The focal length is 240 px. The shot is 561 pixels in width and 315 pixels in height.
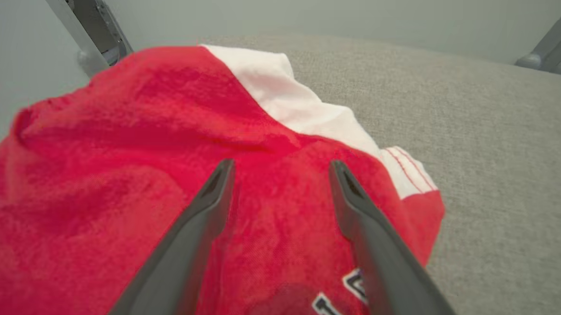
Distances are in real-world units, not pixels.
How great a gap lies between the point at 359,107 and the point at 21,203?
0.20 meters

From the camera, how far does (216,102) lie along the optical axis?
0.13 m

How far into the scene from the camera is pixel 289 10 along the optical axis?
1.543 feet

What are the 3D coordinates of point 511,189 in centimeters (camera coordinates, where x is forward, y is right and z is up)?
(12.1, 12.1, -1.7)

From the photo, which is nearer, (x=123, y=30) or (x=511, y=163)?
(x=511, y=163)

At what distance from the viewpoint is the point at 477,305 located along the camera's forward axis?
9.1 cm

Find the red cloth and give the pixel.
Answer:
[109, 157]

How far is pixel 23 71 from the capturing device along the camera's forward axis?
327 mm

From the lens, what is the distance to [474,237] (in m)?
0.11

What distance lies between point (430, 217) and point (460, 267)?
2.5cm

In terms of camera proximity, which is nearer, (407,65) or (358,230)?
(358,230)

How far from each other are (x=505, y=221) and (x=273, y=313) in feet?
0.39

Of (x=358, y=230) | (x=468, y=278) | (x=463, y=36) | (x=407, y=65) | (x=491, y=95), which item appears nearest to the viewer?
(x=358, y=230)

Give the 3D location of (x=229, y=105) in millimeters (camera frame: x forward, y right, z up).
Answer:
(132, -29, 30)

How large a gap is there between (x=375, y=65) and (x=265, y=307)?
0.20m

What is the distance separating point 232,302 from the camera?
7.8 centimetres

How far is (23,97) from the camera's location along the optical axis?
0.34 meters

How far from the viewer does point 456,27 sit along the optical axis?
40.4 cm
